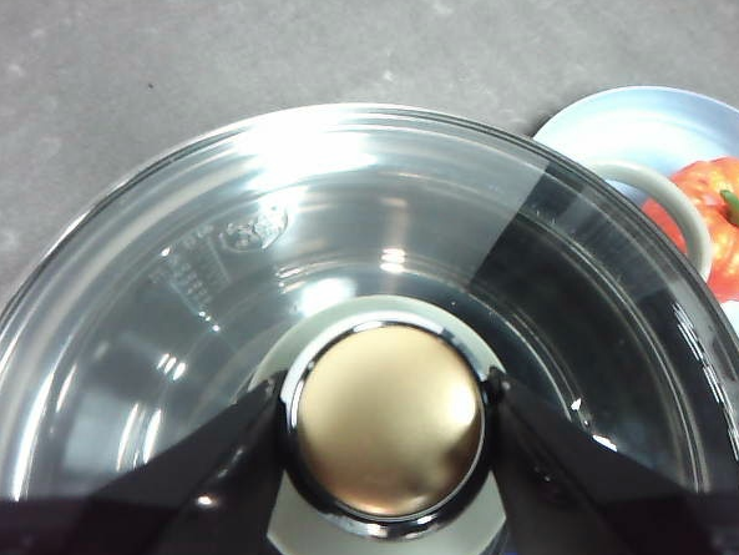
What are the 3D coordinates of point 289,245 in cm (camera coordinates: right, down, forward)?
(-3.1, -1.3, 22.2)

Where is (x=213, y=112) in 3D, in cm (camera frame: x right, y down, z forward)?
(-10.1, -10.7, 37.2)

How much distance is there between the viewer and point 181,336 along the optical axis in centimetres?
21.5

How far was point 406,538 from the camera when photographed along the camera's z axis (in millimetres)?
106

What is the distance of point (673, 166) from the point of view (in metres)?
0.362

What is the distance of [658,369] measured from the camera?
19.3 centimetres

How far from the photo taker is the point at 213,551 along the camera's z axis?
0.085 m

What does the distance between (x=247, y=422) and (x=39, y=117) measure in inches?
13.78

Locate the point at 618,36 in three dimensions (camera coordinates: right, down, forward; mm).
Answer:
(181, -174, 406)

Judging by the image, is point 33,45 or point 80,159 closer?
point 80,159

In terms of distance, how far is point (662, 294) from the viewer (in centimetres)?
19.2

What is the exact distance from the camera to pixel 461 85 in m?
0.387

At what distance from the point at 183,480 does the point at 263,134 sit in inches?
5.64

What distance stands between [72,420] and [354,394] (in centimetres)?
12.6

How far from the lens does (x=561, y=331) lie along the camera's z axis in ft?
0.719

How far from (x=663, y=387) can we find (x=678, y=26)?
1.107ft

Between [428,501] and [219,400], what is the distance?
141mm

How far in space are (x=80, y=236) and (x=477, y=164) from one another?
137mm

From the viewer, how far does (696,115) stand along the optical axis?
36.1cm

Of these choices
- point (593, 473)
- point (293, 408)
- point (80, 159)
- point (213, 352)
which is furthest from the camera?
point (80, 159)

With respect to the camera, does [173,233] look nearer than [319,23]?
Yes

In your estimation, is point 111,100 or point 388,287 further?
point 111,100

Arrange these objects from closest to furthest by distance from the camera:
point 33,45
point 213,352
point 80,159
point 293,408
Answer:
point 293,408, point 213,352, point 80,159, point 33,45
